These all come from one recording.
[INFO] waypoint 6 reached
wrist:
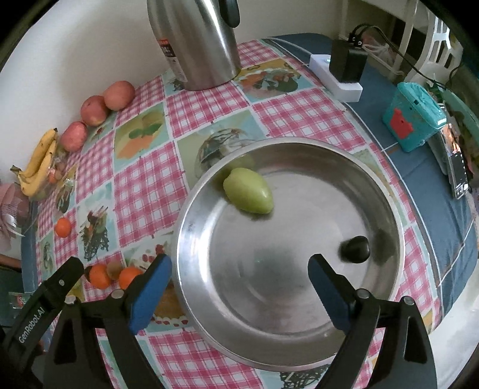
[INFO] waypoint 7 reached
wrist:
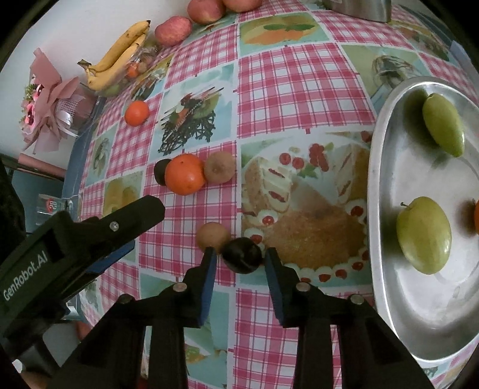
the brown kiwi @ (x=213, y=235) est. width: 2.1cm
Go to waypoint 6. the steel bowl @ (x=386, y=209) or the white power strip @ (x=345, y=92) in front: The steel bowl
